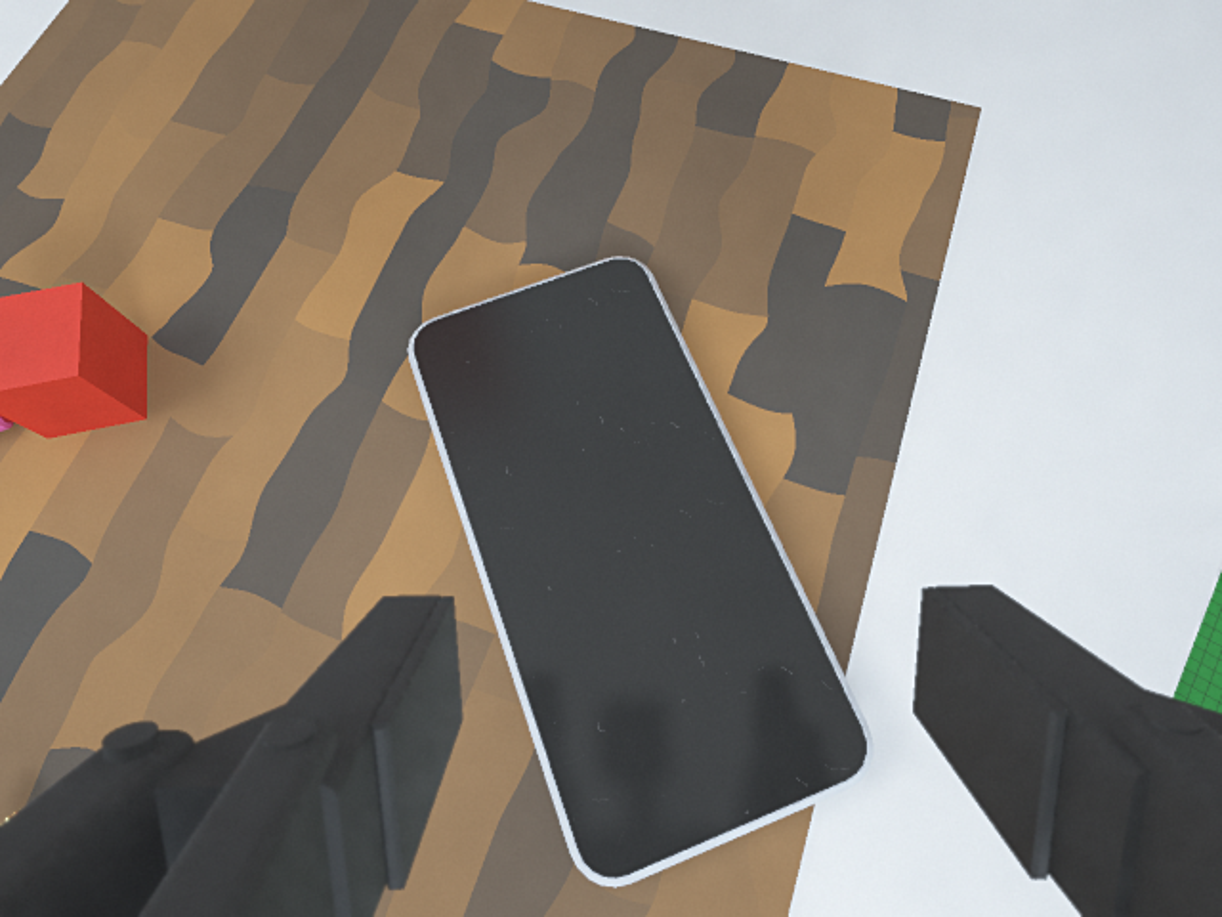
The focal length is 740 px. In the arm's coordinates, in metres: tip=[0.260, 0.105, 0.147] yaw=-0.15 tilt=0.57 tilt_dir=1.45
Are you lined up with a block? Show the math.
Block: pixel (69, 362)
Going straight down, the gripper lands at: (666, 682)
Offset right in the image ≈ -0.151 m
Offset up in the image ≈ 0.079 m
Image right, in the arm's axes = (cos(yaw), sin(yaw)) = (cos(-0.15), sin(-0.15)) = (0.989, -0.149)
Image up, in the arm's axes = (-sin(yaw), cos(yaw)) = (0.149, 0.989)
Move = offset right * image right + offset up * image up = -0.151 * (0.989, -0.149) + 0.079 * (0.149, 0.989) = (-0.138, 0.101) m
Goal = tip + move = (0.260, 0.105) + (-0.138, 0.101) = (0.122, 0.206) m
Length of the move = sqrt((-0.138)^2 + 0.101^2) = 0.171 m
Lined up (within 0.02 m)? 0.171 >= 0.02, so no
